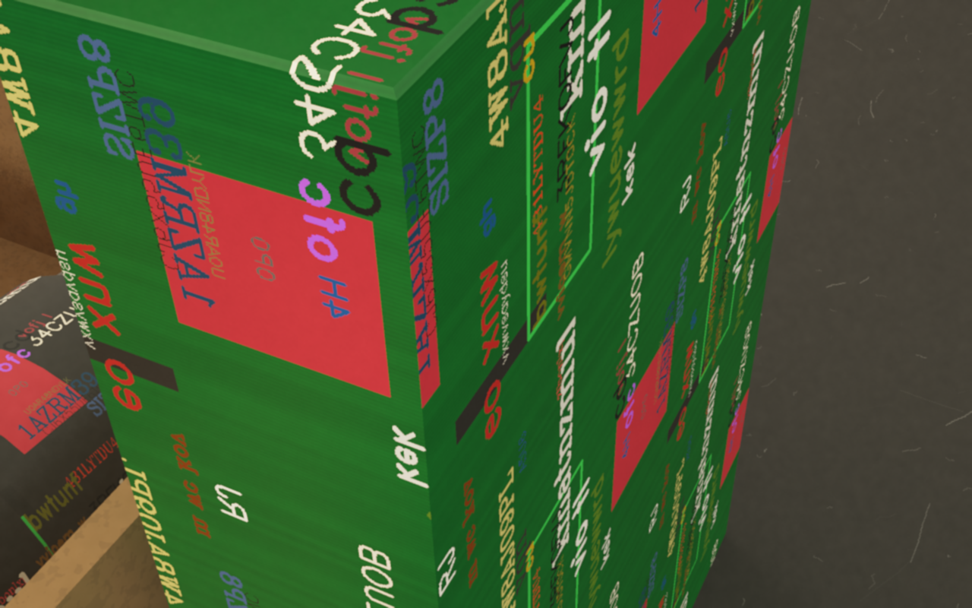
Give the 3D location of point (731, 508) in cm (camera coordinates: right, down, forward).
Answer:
(8.3, 6.9, 43.6)

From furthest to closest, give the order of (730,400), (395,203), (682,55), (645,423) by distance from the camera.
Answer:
1. (730,400)
2. (645,423)
3. (682,55)
4. (395,203)

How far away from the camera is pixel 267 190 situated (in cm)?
14.0

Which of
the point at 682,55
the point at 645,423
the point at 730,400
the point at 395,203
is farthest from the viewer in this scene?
the point at 730,400

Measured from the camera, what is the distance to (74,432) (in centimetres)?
28.8

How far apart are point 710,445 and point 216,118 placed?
23.6cm

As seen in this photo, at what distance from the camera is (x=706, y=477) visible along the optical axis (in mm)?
357

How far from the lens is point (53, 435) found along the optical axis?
285 mm

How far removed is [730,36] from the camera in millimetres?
237

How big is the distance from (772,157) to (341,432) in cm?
17.8

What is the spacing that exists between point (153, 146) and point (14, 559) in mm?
154

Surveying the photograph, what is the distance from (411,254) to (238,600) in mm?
92

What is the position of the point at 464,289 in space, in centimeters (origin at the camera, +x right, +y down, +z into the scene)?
(-0.3, -0.2, 15.3)

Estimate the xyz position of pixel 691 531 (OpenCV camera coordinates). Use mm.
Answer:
(58, 64, 360)

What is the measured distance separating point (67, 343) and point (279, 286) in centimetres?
17.1

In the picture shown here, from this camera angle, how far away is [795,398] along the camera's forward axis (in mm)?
473

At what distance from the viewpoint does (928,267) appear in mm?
527

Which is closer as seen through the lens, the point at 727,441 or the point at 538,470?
the point at 538,470

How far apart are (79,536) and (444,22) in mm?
128

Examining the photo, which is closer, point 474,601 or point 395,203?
point 395,203

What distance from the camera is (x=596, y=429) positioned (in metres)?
0.23

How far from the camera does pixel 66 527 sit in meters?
0.28
